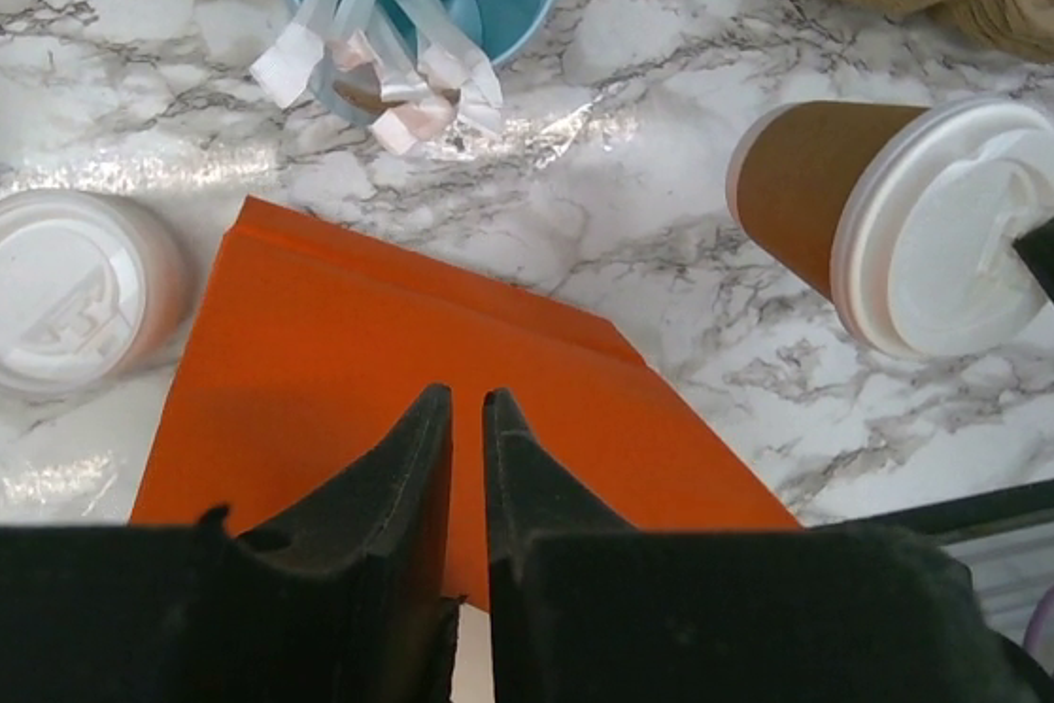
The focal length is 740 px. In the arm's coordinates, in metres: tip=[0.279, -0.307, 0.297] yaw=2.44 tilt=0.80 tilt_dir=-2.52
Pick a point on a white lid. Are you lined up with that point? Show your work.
White lid: pixel (930, 278)
Where the gripper would land, going straight down: (390, 315)
Error right in the picture ≈ 0.161 m
Error up in the picture ≈ 0.018 m
Picture right, in the arm's axes = (cos(yaw), sin(yaw)) = (cos(2.44), sin(2.44)) = (-0.764, 0.645)
Picture up, in the arm's axes = (-sin(yaw), cos(yaw)) = (-0.645, -0.764)
Move = error right * picture right + error up * picture up = 0.161 * (-0.764, 0.645) + 0.018 * (-0.645, -0.764) = (-0.135, 0.090) m
Goal = tip + move = (0.279, -0.307) + (-0.135, 0.090) = (0.144, -0.217) m
Distance to move = sqrt((-0.135)^2 + 0.090^2) = 0.162 m
Lined up (within 0.02 m)? 0.162 >= 0.02, so no
